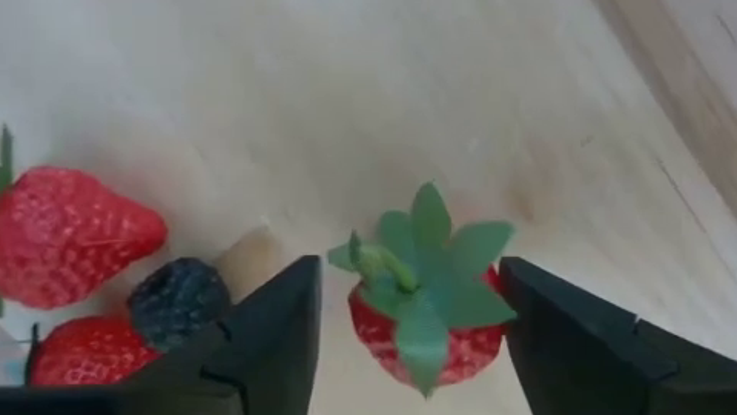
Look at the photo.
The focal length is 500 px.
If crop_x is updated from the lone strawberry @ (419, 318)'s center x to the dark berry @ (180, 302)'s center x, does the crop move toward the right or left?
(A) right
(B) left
B
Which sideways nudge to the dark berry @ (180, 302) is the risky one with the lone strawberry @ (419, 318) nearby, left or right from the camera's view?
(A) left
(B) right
B
